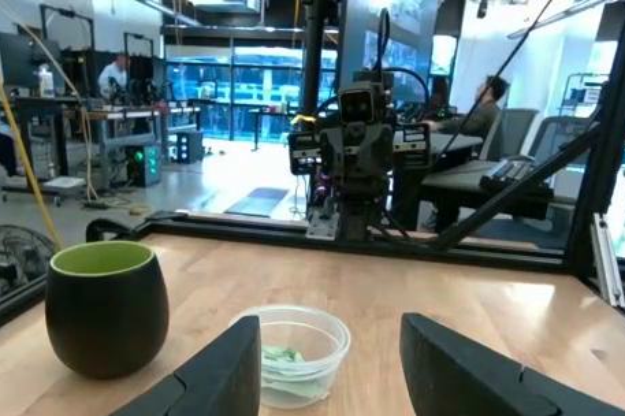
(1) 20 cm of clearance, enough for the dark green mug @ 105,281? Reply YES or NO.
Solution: YES.
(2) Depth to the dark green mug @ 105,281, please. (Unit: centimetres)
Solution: Approx. 35.1 cm.
